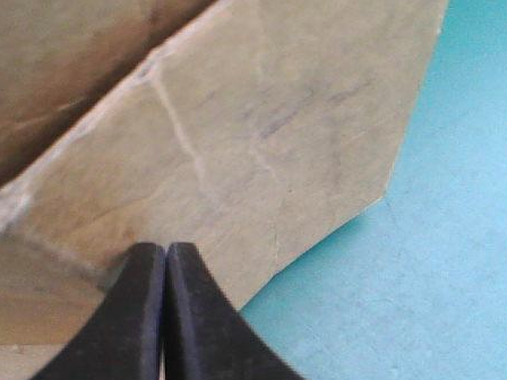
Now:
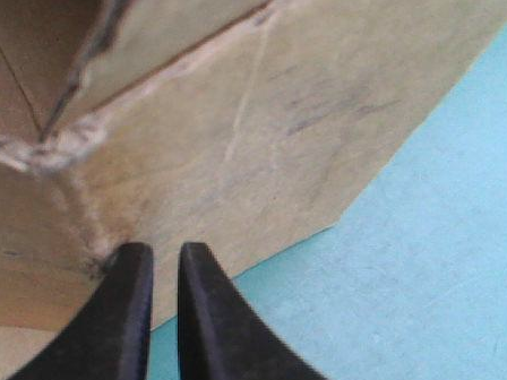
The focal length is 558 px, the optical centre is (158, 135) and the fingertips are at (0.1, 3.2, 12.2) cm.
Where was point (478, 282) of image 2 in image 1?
[498, 307]
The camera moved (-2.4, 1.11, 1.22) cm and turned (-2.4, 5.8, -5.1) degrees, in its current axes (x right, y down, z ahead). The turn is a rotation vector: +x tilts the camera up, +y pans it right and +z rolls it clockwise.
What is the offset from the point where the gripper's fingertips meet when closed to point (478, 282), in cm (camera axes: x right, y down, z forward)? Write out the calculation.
In image 1: (498, 307)
Lens distortion: small
Corrected for the turn = (498, 307) rotated by (2.4, -5.8, 5.1) degrees = (407, 299)
Disparity in x = 407 − 478 = -71 px
Pixels from centre = 407 − 158 = 249 px
Depth = (focal length × move right − pixels from centre × move ahead) / disparity = (558 × (-2.4) − 249 × 1.22) / (-71) = (-1339.2 − 303.78) / (-71) = -1642.98 / (-71) = 23.1 cm
Right of the camera ≈ 13.1 cm
Down from the camera ≈ 6.0 cm
From the fingertips = (right, down, depth) − fingertips = (13.1, 6.0, 23.1) − (0.1, 3.2, 12.2) = (13.0, 2.8, 10.9) cm
Between the fingers? no
